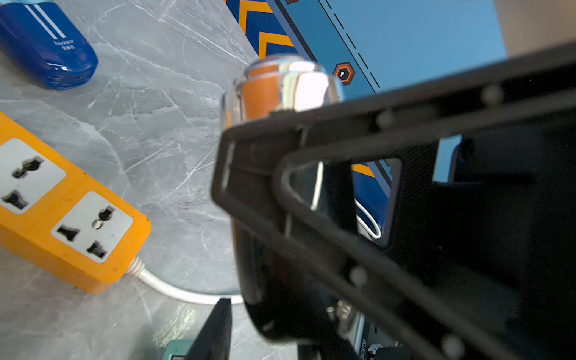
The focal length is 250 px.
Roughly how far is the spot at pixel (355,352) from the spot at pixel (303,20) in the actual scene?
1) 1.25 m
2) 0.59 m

2

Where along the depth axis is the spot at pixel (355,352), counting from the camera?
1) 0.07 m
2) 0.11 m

1

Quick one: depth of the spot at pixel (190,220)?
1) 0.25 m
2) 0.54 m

1

